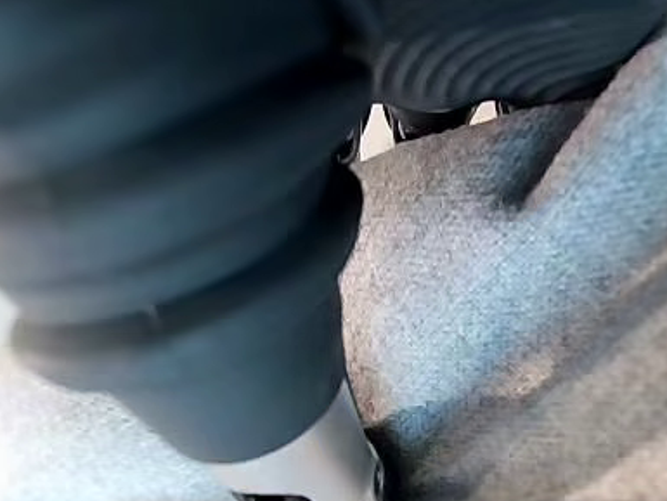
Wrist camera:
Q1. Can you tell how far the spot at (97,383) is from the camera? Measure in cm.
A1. 6.2 centimetres

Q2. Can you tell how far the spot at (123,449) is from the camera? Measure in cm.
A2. 10.6 centimetres

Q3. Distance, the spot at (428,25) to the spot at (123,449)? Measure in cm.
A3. 9.5 centimetres

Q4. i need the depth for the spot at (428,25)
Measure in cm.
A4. 7.0 centimetres

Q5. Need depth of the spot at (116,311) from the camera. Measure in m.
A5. 0.058 metres

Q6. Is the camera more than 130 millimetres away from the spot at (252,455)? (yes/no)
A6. no

